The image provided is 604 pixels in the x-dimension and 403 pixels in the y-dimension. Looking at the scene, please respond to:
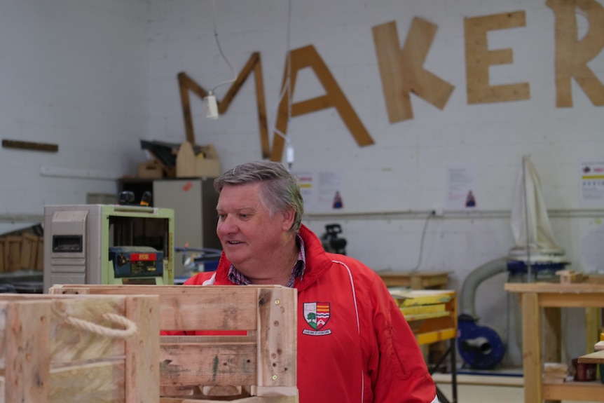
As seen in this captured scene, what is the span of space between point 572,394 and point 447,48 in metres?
4.04

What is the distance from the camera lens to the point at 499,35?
7770mm

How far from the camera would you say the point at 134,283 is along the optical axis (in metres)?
4.45

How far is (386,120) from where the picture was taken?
816 cm

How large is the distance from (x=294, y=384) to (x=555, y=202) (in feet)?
20.1

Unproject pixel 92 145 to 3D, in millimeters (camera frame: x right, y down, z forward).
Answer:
(-2103, -564, 8234)

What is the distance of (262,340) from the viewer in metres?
1.92

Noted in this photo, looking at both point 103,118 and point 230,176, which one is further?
point 103,118

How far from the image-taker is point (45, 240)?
14.2 feet

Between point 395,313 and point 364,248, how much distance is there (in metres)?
5.64

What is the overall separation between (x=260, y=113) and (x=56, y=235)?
4.54 m

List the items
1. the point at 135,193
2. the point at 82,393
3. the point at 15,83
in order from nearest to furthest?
the point at 82,393 → the point at 15,83 → the point at 135,193

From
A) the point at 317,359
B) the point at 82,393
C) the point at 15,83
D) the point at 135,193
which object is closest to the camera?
the point at 82,393

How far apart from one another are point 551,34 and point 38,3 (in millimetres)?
4780

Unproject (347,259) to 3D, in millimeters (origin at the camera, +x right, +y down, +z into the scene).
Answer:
(146, 188, 2648)

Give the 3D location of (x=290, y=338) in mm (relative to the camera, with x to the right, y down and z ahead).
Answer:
(-27, 322, 1931)

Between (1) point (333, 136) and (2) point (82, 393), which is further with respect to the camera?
(1) point (333, 136)

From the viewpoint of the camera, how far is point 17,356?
1.42m

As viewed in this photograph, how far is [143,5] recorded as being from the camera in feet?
29.7

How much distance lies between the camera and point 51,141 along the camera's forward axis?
7.71 m

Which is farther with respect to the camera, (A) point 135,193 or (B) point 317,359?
(A) point 135,193

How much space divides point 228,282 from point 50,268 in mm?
2009

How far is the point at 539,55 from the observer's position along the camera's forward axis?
7.66 meters
